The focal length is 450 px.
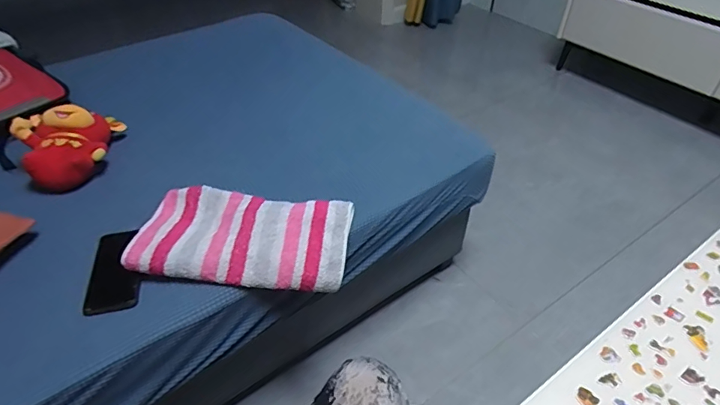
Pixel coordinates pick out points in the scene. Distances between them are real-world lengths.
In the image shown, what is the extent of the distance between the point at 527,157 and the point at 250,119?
1.009 meters

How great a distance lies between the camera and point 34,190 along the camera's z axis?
872 mm

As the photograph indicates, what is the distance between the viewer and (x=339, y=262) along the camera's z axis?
74.9 cm

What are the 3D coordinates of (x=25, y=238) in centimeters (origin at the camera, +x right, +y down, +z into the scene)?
(-55.3, 6.1, 74.8)

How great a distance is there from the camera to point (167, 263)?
695 mm

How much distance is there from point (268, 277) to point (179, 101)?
628mm

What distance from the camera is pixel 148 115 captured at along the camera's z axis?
1.063m

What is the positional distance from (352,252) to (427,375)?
41.0cm

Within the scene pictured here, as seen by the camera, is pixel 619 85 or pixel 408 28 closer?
pixel 619 85

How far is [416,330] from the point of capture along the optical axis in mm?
1133

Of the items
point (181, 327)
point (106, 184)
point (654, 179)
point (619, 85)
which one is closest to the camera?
point (181, 327)

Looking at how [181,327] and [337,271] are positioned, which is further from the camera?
[337,271]

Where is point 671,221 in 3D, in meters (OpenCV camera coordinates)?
(0.970, 0.060, 1.415)

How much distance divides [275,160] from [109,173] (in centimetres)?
47.3

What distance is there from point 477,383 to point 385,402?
1.885 feet

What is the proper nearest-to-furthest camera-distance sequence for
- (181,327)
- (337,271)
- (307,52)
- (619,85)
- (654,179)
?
(181,327), (337,271), (307,52), (654,179), (619,85)

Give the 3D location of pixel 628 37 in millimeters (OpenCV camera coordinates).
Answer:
(1088, -670, 1862)

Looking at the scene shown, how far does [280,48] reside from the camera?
1323 mm

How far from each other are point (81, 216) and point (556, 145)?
158.9cm

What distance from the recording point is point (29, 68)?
41.78 inches

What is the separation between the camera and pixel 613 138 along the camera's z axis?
1818mm

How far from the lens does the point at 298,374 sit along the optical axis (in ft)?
3.426

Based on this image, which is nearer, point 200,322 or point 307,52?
point 200,322
